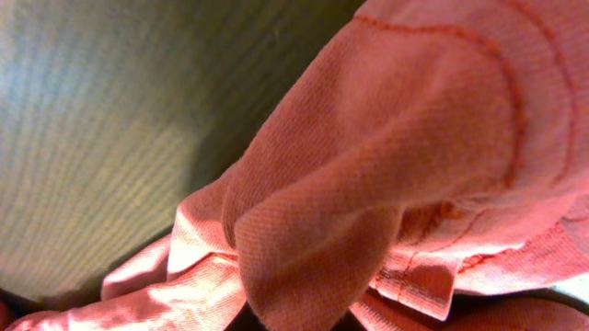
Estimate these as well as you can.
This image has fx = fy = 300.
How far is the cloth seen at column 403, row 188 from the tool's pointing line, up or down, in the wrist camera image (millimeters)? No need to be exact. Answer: 42 up
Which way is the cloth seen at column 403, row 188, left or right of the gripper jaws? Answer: right
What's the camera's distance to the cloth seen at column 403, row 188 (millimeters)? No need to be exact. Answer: 59
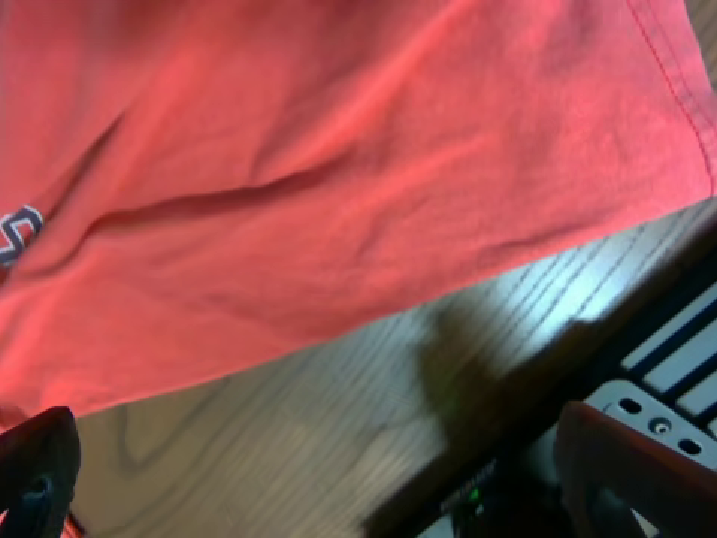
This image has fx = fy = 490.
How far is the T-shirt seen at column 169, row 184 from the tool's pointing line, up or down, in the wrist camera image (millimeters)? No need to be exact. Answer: 6 up
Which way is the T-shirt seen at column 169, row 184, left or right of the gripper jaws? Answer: left
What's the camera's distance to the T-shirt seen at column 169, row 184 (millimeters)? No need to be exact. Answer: 249
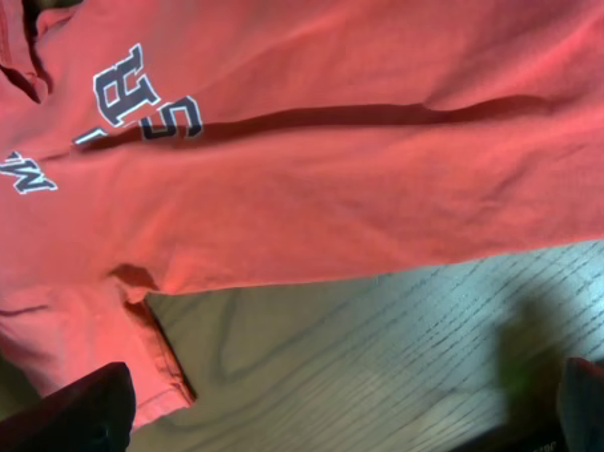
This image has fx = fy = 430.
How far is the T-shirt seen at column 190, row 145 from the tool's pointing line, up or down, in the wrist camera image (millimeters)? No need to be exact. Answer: 10 up
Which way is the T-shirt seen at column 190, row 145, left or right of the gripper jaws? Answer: left
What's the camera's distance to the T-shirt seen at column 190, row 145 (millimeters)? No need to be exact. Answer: 276
